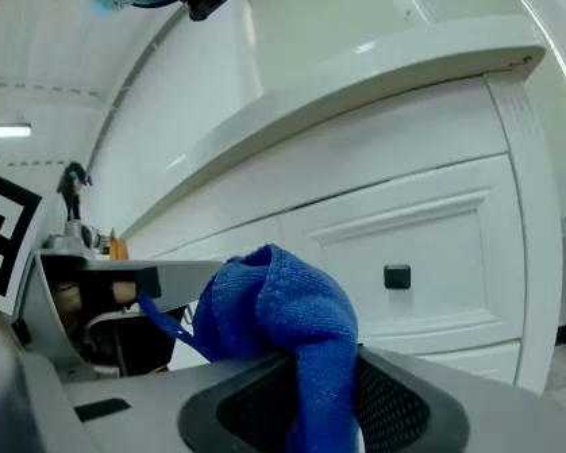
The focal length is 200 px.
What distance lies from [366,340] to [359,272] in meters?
0.095

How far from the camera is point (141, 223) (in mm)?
511

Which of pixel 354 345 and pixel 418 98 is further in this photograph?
pixel 418 98

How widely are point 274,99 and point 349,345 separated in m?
0.264

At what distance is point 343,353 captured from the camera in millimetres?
80

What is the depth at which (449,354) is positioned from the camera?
6.60 inches

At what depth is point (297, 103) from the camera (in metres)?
0.216

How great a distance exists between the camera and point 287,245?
0.282 meters

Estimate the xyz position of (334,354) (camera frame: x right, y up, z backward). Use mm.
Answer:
(21, -58, -79)

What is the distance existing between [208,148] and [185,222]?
0.582 ft

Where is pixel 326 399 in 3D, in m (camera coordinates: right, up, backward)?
(0.016, -0.080, -0.074)

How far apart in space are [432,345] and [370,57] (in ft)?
1.113

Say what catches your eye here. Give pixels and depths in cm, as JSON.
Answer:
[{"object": "cloth", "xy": [283, 311], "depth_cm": 8.3}]

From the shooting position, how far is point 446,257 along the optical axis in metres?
0.176

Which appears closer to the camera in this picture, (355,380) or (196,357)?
(355,380)

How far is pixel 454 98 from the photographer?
6.00 inches

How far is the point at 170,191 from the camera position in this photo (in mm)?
373

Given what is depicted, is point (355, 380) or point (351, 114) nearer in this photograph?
point (355, 380)
